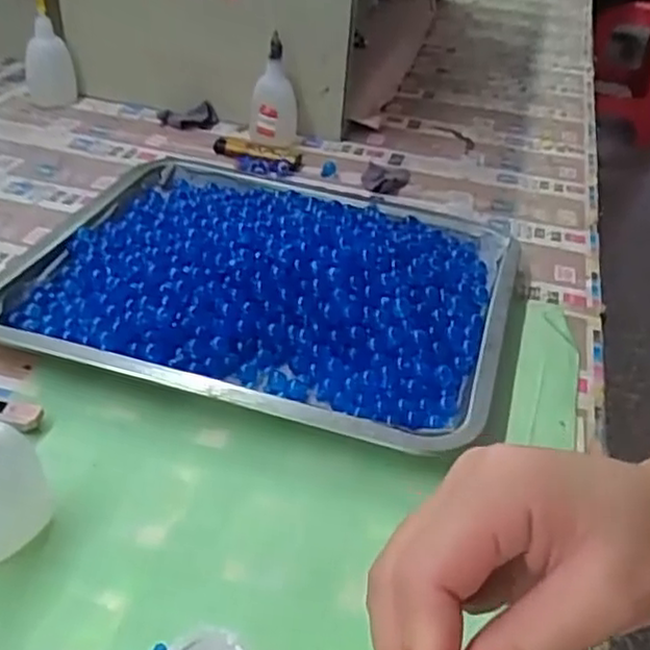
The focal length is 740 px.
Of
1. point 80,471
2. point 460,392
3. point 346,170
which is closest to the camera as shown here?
point 80,471

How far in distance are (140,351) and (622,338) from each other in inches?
59.26

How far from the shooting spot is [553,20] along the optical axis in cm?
124.5

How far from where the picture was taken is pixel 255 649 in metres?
0.305

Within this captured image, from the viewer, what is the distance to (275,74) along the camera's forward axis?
693mm

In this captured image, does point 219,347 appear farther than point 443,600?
Yes

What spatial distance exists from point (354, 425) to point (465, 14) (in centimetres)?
104.4

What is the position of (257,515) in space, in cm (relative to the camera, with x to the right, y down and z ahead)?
(-3.2, 9.2, 35.7)

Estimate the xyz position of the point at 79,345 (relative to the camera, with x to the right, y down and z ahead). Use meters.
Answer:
(-0.139, 0.011, 0.422)

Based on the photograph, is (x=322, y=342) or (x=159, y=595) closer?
(x=159, y=595)

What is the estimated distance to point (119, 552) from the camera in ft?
1.116

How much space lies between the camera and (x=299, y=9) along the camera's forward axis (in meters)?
0.894

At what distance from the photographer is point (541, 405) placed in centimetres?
43.1

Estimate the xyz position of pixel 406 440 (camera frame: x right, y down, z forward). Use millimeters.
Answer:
(42, 59, 376)

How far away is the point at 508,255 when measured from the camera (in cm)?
53.2

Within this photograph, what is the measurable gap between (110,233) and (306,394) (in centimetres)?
19.6

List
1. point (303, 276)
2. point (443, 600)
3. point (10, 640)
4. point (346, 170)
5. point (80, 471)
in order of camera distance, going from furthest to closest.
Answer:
point (346, 170) > point (303, 276) > point (80, 471) > point (10, 640) > point (443, 600)

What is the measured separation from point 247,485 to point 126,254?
20.1 centimetres

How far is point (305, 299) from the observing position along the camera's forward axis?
45.6 cm

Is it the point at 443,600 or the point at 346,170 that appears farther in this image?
the point at 346,170

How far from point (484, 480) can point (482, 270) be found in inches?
14.20

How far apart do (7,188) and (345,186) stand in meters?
0.284

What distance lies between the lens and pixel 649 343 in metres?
1.715
